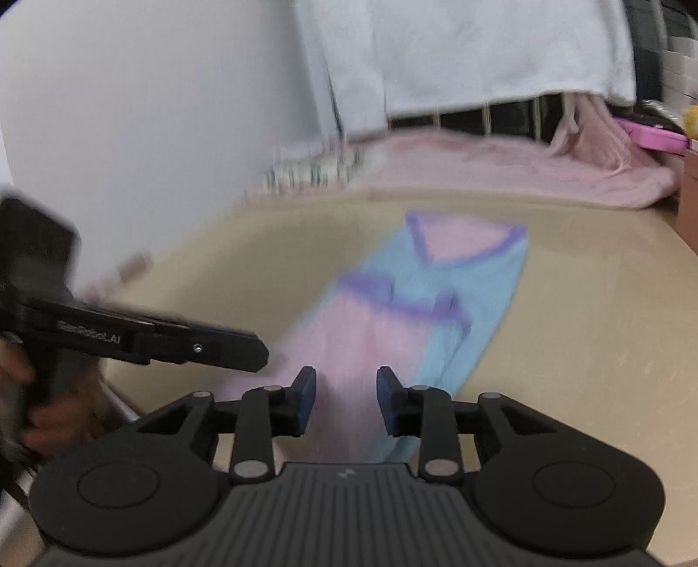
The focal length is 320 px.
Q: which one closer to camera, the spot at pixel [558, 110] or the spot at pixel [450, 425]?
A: Should be the spot at pixel [450, 425].
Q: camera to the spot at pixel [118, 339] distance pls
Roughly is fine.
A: About 0.14 m from the camera.
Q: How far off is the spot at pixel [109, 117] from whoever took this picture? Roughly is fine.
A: The spot at pixel [109, 117] sits about 0.40 m away.
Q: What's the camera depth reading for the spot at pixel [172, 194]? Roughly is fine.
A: It's about 0.57 m away.
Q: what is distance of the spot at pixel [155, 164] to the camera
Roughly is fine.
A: Somewhere near 0.52 m.
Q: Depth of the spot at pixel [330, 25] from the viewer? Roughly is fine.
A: It's about 0.58 m away.
